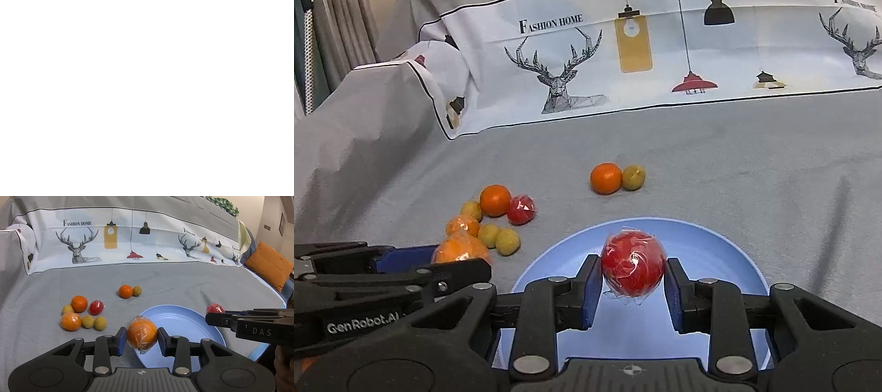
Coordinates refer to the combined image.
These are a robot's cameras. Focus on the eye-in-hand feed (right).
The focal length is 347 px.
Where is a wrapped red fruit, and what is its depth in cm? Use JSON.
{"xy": [633, 264], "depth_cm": 13.7}
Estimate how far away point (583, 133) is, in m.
0.516
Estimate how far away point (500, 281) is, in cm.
30.0
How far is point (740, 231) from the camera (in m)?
0.314
